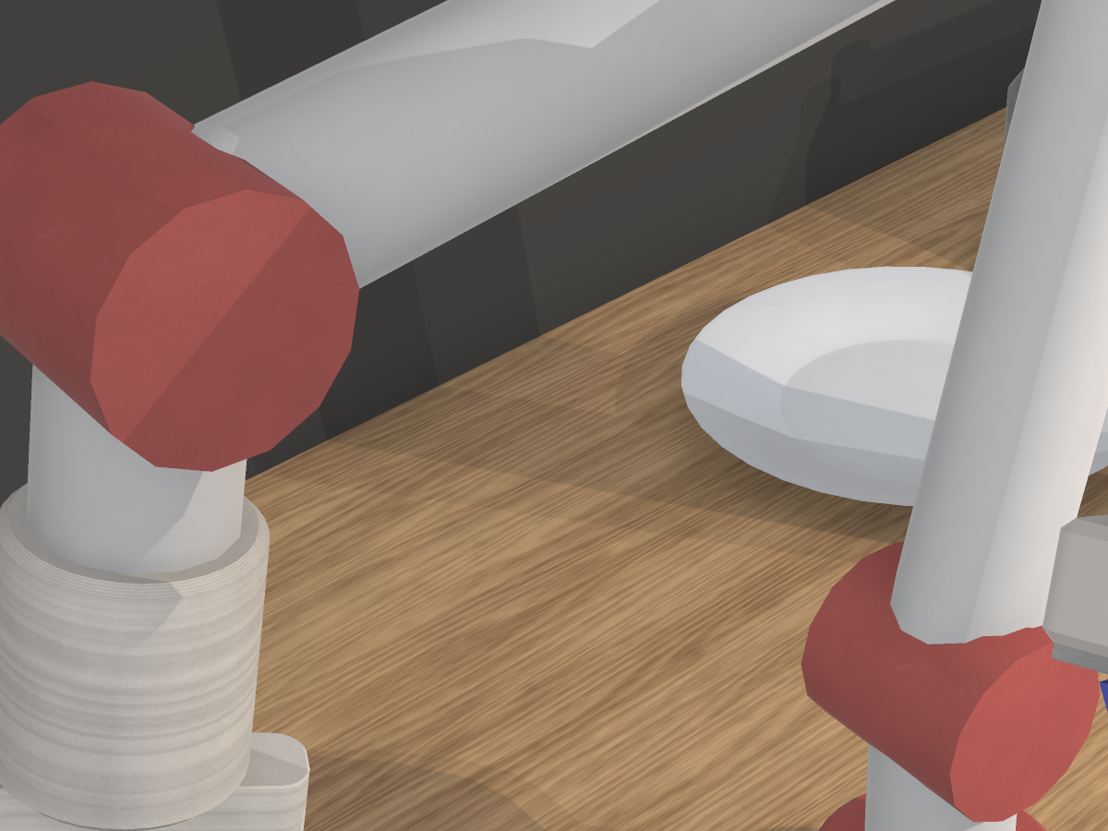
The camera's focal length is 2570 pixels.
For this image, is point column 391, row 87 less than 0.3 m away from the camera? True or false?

false

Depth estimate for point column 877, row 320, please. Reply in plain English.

Looks like 1.365 m.

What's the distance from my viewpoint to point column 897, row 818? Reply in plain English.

Around 0.929 m.

